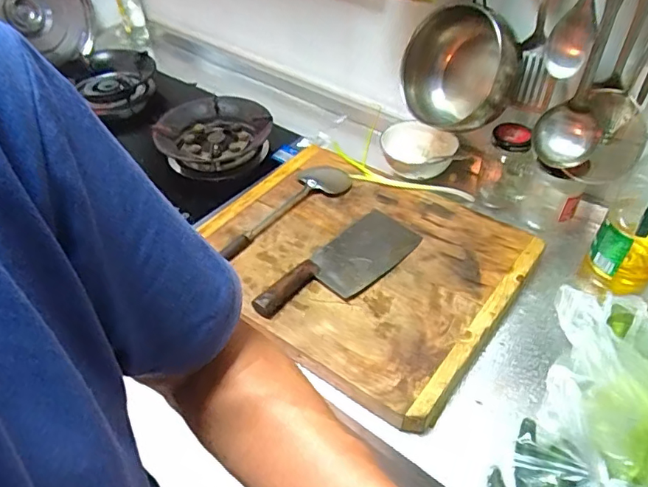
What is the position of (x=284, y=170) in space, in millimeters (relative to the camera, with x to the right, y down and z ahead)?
(-79, -147, 1032)

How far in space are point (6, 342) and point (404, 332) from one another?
0.572 m

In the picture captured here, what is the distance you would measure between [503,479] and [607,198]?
0.478 meters

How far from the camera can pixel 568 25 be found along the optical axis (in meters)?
0.728

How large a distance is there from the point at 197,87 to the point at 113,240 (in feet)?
3.666

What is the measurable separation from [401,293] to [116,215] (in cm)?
55.4

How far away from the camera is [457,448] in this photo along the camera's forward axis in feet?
2.056

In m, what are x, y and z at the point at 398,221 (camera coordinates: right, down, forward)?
(0.130, -0.037, 0.884)

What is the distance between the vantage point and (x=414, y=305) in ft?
2.460

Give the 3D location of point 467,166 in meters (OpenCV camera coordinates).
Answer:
(0.294, -0.157, 1.041)

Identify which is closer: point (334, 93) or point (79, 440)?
point (79, 440)

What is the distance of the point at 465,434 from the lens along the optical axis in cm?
64.1

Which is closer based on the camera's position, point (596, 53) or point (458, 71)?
point (596, 53)

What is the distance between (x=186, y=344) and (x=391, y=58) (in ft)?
2.738

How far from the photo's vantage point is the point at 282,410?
0.334 meters

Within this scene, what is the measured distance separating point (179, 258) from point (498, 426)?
50.9 centimetres

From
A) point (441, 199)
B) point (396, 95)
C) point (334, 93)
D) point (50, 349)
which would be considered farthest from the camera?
point (334, 93)

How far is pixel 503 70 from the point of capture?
30.70 inches

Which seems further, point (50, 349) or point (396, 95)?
point (396, 95)

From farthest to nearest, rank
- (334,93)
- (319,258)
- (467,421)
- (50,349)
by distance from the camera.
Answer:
(334,93) > (319,258) > (467,421) > (50,349)

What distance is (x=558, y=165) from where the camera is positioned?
0.787m

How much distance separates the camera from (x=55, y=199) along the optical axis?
0.228m

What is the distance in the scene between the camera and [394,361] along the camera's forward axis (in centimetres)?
67.7
